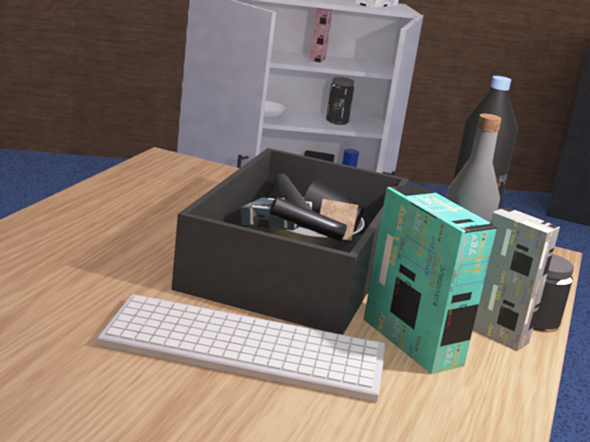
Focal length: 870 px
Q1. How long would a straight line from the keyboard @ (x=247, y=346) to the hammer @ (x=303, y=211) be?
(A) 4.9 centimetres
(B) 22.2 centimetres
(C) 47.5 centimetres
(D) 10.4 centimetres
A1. (B) 22.2 centimetres

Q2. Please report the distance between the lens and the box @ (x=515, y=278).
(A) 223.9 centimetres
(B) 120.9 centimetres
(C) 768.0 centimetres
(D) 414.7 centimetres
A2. (B) 120.9 centimetres

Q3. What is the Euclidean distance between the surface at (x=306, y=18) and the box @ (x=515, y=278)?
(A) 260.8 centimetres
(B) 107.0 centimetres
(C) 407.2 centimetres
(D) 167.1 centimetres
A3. (D) 167.1 centimetres

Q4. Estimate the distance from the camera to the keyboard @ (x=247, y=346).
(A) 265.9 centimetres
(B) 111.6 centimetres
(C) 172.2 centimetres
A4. (B) 111.6 centimetres

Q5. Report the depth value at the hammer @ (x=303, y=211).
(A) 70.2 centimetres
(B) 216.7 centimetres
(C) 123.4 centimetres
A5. (C) 123.4 centimetres

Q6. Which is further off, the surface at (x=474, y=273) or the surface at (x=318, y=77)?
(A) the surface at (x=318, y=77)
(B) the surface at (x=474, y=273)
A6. (A) the surface at (x=318, y=77)

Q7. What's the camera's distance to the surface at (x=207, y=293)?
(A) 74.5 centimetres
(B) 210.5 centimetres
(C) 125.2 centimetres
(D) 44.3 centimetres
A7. (C) 125.2 centimetres

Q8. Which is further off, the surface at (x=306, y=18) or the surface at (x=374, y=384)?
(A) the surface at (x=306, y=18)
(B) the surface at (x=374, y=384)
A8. (A) the surface at (x=306, y=18)

